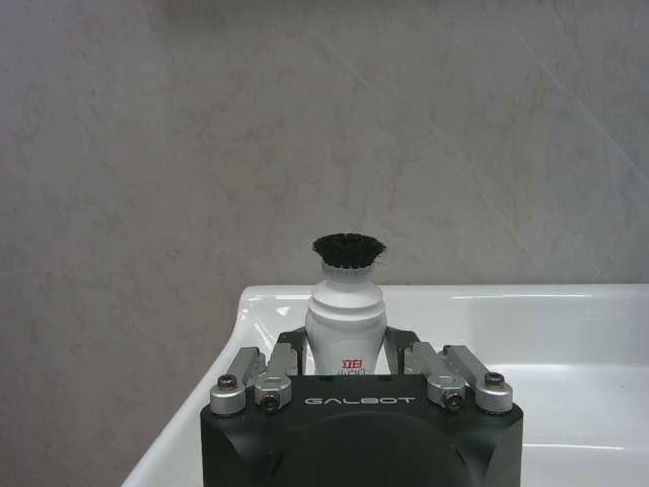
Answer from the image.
Is the spot at column 33, row 366 farther from the camera than the spot at column 496, row 336, or is it the other way around?
spot at column 33, row 366

Depth reading at the spot at column 28, row 152? In cm, please.
36.5

How far apart are the spot at column 60, row 257 and the spot at column 135, row 31 in real space, point to point? In cm, please.
23.0

So how far away from us is the spot at column 60, row 257 in this picture? In cm, please.
39.3

Along the viewing direction, how far away is the spot at column 135, row 31? In cm, please.
32.5

